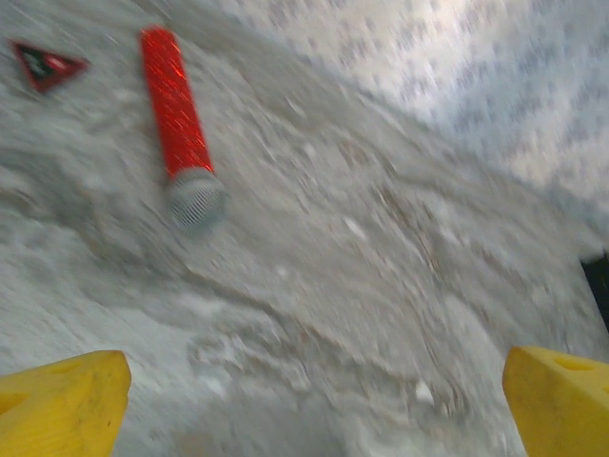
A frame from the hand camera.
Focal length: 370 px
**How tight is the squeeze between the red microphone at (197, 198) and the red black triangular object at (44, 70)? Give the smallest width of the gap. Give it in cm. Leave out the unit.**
4.8

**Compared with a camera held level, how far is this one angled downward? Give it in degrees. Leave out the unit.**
49

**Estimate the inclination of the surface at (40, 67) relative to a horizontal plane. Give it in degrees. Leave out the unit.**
4

